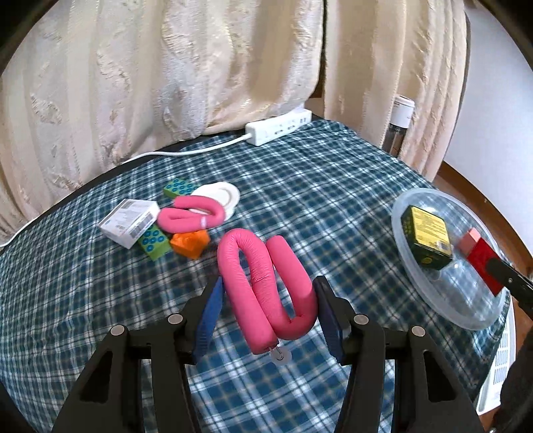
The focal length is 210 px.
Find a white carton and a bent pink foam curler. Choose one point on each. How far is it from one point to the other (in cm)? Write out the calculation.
White carton: pixel (126, 223), depth: about 19.7 cm
Bent pink foam curler: pixel (262, 316), depth: about 9.7 cm
Difference across the image: about 16.7 cm
Depth difference = 19.7 - 9.7 = 10.0 cm
Distance = sqrt(difference across the image^2 + depth difference^2) = sqrt(16.7^2 + 10.0^2) = 19.5 cm
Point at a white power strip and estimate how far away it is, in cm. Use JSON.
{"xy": [263, 131], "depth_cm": 37.4}
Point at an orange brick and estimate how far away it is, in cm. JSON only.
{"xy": [191, 244], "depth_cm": 20.4}
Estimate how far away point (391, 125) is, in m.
0.511
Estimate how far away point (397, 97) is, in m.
0.442
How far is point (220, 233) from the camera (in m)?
0.238
